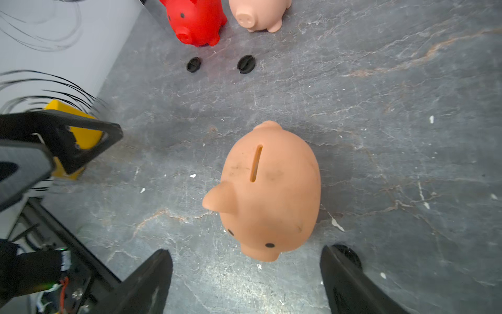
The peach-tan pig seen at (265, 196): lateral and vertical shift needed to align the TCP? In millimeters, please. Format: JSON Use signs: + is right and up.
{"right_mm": 10, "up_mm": 1}
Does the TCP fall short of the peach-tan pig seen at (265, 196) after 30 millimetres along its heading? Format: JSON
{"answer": true}
